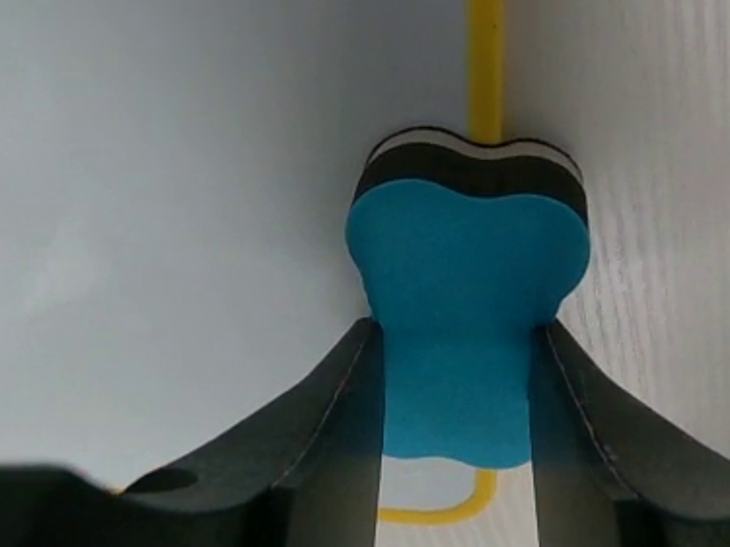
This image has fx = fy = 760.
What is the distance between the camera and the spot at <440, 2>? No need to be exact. 12 cm
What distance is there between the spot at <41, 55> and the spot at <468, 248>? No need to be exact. 9 cm
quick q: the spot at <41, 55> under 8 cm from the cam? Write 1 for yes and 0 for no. 0
